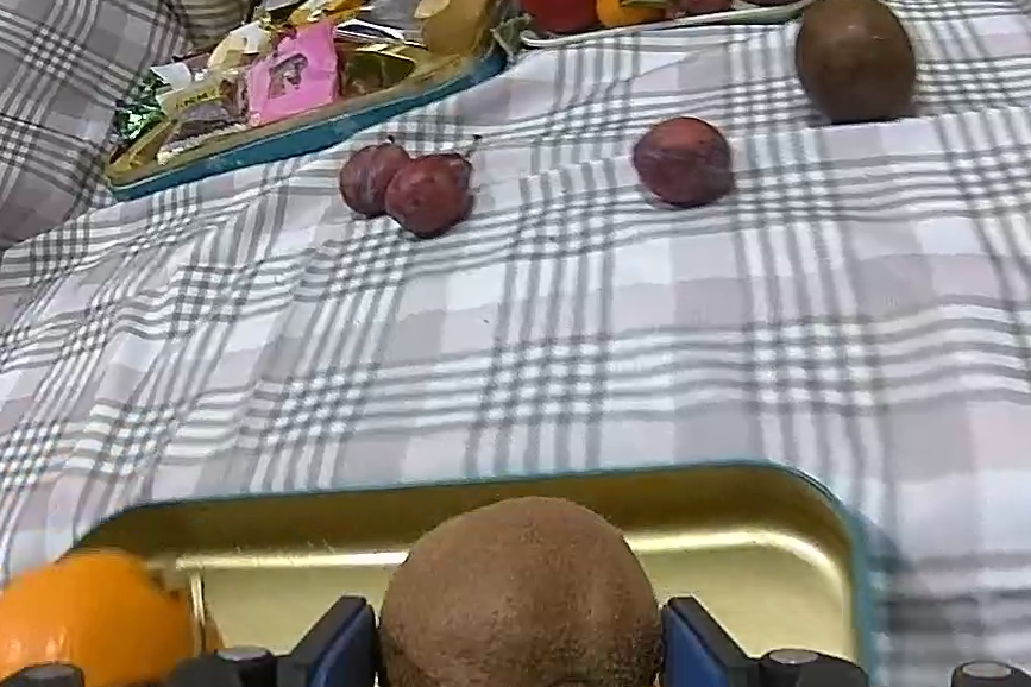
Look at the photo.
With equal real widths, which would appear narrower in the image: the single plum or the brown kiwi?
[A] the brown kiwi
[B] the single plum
[B]

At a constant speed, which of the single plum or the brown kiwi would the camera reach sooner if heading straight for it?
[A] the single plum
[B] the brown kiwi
[B]

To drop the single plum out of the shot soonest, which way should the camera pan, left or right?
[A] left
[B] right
[A]

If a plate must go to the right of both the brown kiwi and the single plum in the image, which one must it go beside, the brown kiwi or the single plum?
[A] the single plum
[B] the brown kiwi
[A]

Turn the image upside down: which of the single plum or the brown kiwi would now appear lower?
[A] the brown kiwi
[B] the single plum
[B]

